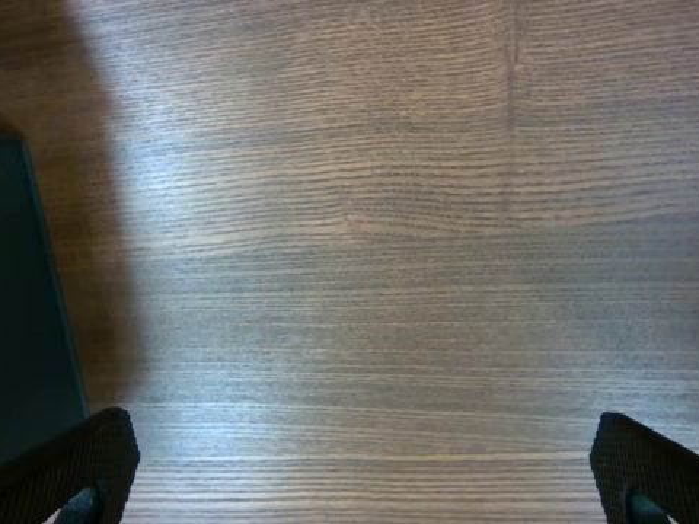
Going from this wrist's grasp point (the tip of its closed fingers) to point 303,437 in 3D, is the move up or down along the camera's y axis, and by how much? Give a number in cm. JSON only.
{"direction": "down", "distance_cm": 6.2}

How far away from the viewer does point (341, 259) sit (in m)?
0.23

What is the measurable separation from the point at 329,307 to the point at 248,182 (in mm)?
73

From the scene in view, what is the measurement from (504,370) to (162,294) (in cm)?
18.0

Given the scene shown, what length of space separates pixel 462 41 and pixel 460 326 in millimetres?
130

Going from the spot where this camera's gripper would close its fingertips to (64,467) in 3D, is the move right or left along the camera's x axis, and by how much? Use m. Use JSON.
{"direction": "left", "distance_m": 0.047}

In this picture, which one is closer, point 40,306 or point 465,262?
point 465,262

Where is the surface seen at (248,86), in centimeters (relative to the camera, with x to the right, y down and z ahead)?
(-4.6, -8.0, 21.6)

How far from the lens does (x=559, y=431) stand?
237 millimetres

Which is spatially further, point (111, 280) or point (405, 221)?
point (111, 280)

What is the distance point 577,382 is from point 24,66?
0.31 m

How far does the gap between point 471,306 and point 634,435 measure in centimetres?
14.8

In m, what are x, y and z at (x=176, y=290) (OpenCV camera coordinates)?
(-0.089, 0.015, 0.248)

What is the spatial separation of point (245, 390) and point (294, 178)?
0.389 feet

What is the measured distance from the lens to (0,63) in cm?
23.1

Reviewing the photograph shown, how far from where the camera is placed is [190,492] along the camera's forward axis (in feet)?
0.92

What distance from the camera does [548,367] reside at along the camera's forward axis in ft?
0.75

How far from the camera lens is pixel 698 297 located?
0.690 feet

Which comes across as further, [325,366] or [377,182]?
[325,366]

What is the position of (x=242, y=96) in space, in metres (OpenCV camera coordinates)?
(-0.049, -0.076, 0.218)

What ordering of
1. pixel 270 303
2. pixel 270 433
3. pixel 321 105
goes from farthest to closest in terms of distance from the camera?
pixel 270 433, pixel 270 303, pixel 321 105

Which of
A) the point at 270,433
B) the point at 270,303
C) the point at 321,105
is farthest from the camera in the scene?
the point at 270,433

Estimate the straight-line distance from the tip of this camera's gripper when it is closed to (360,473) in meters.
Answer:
0.18

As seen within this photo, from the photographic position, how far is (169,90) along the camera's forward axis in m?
0.22

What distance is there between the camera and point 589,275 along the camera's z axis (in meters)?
0.21

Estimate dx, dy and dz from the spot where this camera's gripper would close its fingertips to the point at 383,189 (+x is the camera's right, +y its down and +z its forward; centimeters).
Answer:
(1.3, -6.8, 12.4)

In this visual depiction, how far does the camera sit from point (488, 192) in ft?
0.70
